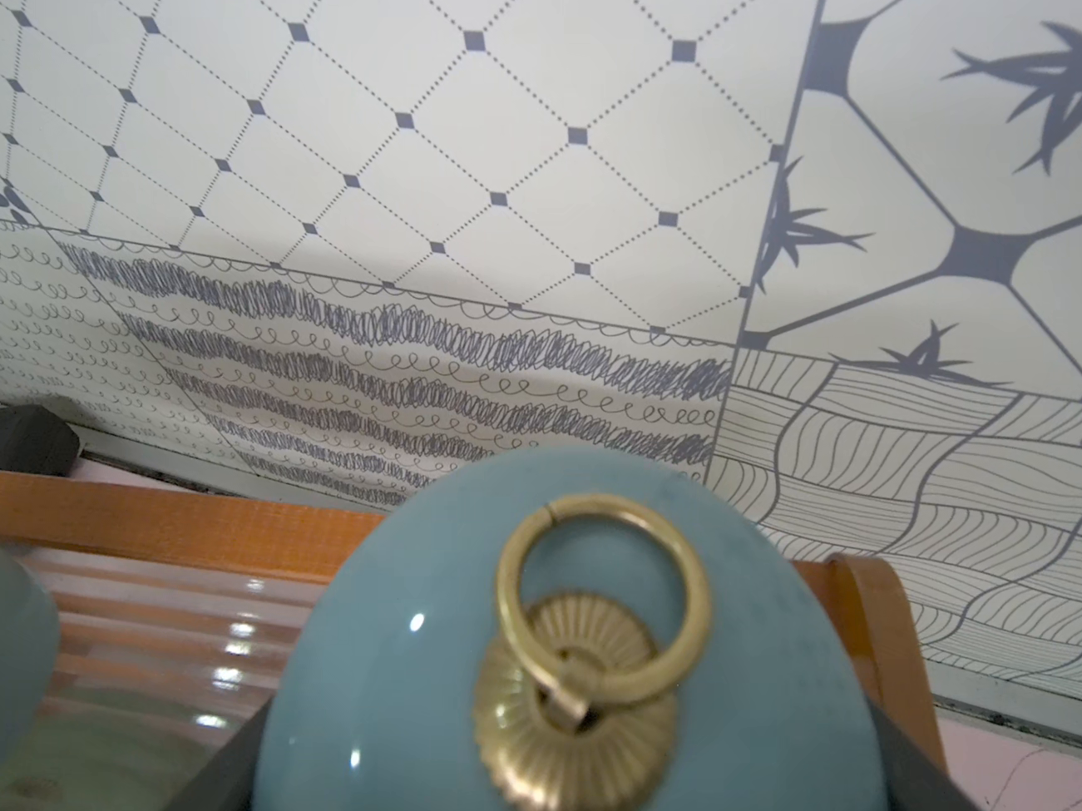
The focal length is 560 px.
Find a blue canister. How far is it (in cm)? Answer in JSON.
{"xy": [389, 793], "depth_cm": 5.7}
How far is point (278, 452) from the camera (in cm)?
48.7
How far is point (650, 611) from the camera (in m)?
0.064
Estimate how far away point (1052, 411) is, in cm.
22.2
